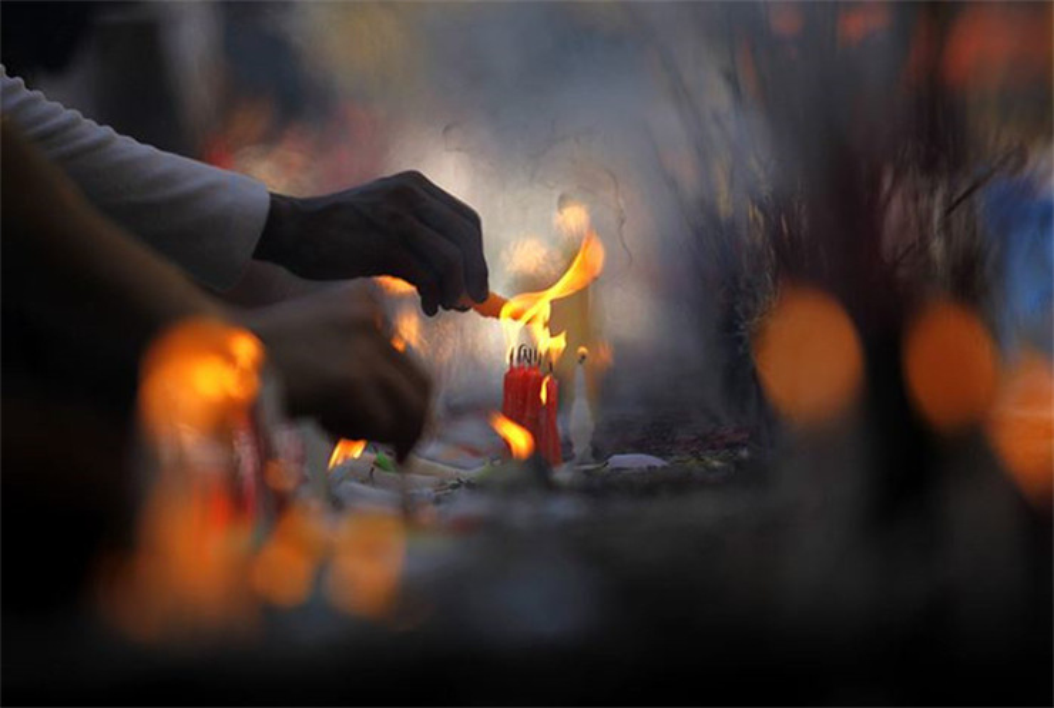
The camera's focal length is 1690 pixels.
the red candle seen at (551, 423) end-to-end length ... 50 mm
measured depth of the red candle seen at (551, 423) ... 927 mm
